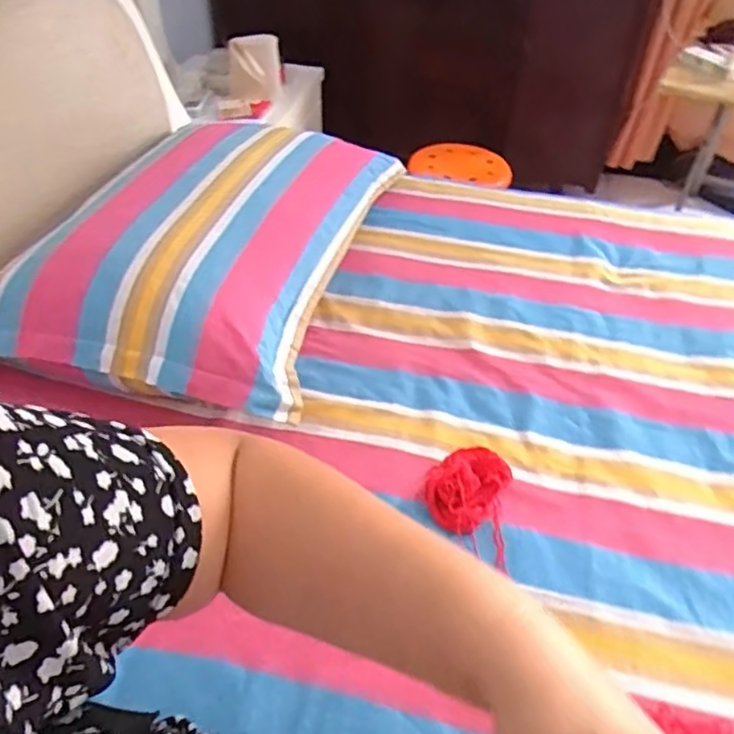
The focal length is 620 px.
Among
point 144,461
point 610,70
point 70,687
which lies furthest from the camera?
point 610,70

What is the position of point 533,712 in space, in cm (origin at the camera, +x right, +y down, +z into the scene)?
(5.5, 11.3, 20.7)

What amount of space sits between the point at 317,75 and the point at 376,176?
669mm

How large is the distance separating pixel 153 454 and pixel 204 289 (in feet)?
1.592

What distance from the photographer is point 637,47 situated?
1.714 m

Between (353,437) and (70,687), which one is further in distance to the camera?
(353,437)

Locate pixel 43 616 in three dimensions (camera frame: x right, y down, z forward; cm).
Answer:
(-11.4, 8.8, 22.6)

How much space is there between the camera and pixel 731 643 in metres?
0.598

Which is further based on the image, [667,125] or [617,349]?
[667,125]

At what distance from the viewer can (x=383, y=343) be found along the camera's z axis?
905 mm

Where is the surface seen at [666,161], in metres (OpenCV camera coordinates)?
(1.085, -0.745, 2.209)

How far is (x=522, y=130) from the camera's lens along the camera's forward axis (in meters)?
1.879

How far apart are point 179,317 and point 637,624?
585 mm

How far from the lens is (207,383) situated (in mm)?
714

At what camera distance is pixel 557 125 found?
1.850 meters

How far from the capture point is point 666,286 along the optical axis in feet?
3.320

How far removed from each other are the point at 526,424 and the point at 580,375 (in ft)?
0.409

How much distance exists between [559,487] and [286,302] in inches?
16.52

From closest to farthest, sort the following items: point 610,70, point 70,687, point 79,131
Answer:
1. point 70,687
2. point 79,131
3. point 610,70

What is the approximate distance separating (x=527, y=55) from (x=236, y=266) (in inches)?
54.15

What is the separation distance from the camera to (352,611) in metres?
0.294

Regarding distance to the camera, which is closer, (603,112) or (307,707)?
(307,707)

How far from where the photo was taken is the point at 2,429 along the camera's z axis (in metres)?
0.232
